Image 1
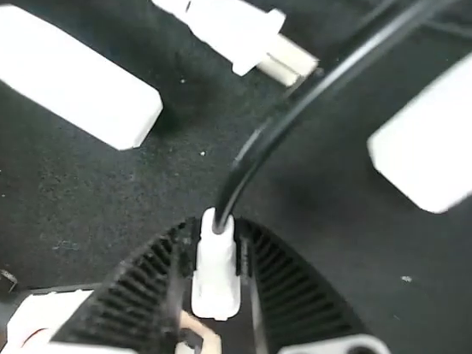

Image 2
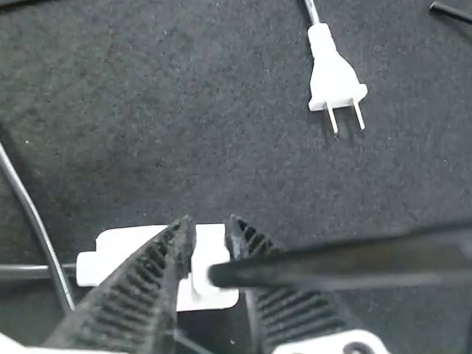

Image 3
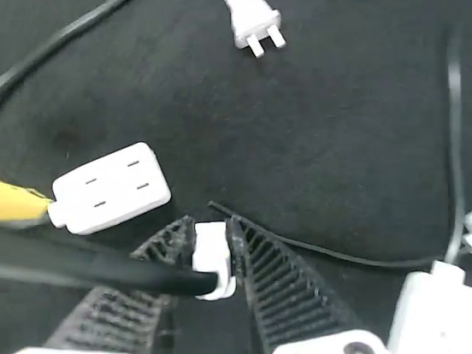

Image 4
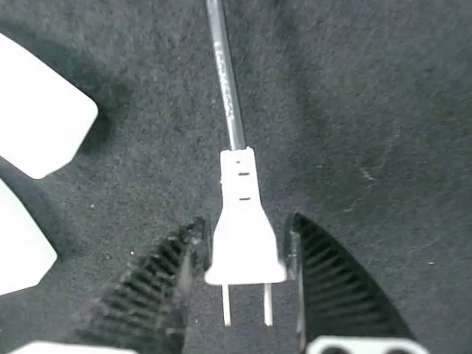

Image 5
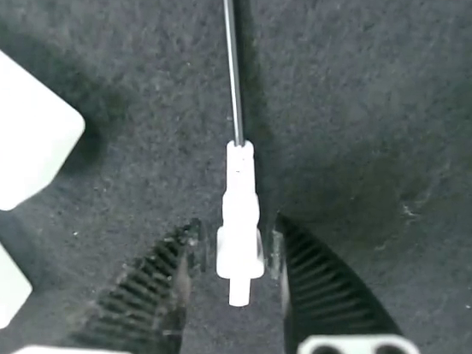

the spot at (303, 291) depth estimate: 9.6 cm.
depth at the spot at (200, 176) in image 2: 16.1 cm.
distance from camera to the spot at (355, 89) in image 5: 11.0 cm.
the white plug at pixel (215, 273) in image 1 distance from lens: 11.8 cm.
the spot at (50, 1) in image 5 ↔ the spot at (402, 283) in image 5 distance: 14.4 cm.
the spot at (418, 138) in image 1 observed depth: 12.3 cm.
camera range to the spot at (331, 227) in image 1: 16.9 cm.
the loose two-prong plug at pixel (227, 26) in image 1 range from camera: 12.1 cm.
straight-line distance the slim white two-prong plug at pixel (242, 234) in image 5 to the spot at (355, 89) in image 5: 5.3 cm.
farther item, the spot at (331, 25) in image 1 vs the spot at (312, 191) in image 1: The spot at (312, 191) in image 1.
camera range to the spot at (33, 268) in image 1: 19.3 cm.
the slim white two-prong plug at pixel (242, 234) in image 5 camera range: 11.8 cm.
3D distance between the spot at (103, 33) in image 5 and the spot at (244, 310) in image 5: 11.0 cm.
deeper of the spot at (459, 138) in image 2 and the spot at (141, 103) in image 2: The spot at (459, 138) in image 2.
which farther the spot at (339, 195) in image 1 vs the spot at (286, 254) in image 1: The spot at (339, 195) in image 1.
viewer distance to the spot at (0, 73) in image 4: 12.7 cm.
